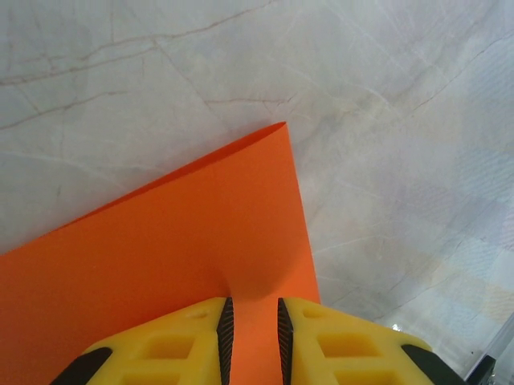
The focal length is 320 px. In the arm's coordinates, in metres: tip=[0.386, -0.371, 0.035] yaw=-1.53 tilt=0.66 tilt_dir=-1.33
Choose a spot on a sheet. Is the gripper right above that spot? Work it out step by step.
Sheet: pixel (160, 264)
Spot straight below the gripper: (242, 301)
Gap right in the picture ≈ -0.023 m
Gap up in the picture ≈ 0.022 m
Picture right, in the arm's axes = (cos(yaw), sin(yaw)) = (cos(-1.53), sin(-1.53)) = (0.041, -0.999)
Picture up, in the arm's axes = (-sin(yaw), cos(yaw)) = (0.999, 0.041)
Move = gap right × picture right + gap up × picture up = -0.023 × (0.041, -0.999) + 0.022 × (0.999, 0.041) = (0.021, 0.024) m
New position = tip + move = (0.386, -0.371) + (0.021, 0.024) = (0.407, -0.347) m
Length of the move = √(0.021² + 0.024²) = 0.032 m
Lined up (within 0.02 m)? 0.032 ≥ 0.02, so no
